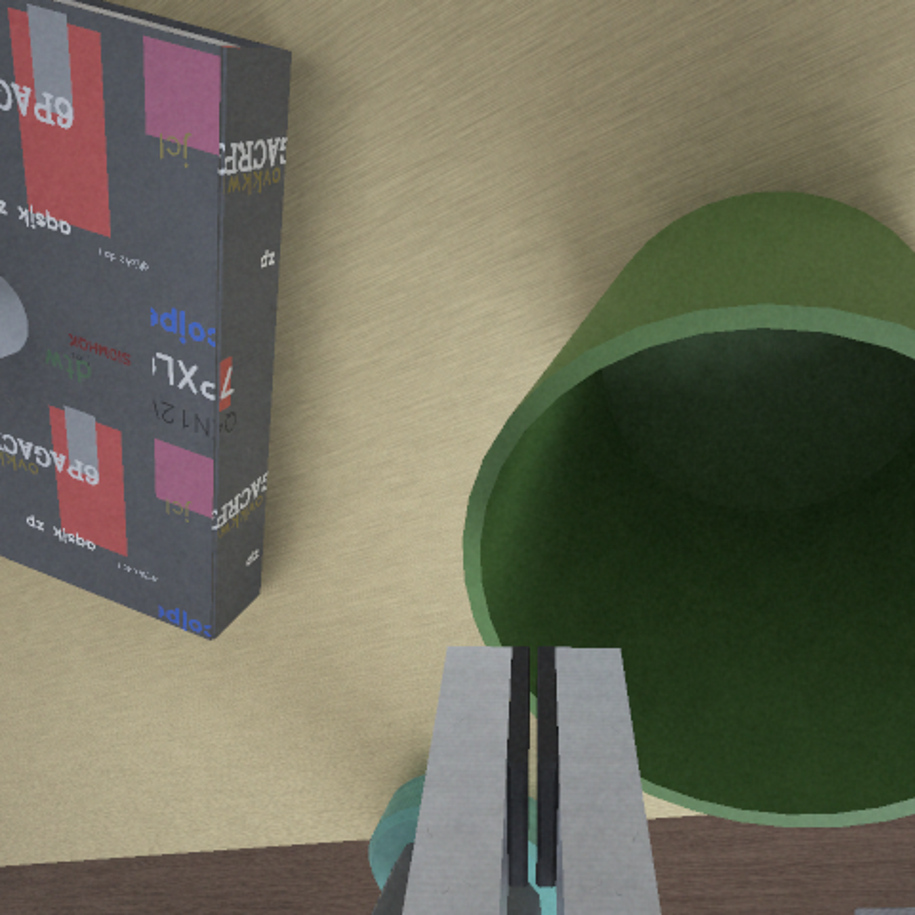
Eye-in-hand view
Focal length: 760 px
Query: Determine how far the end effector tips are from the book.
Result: 18.5 centimetres
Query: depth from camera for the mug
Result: 20.7 centimetres
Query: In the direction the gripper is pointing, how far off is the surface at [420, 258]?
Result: 14.4 centimetres
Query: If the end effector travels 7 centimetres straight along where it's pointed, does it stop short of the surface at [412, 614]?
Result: yep
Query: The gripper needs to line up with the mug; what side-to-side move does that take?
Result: 7.3 centimetres right
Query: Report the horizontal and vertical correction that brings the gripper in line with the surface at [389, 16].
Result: 3.8 centimetres left, 9.3 centimetres up
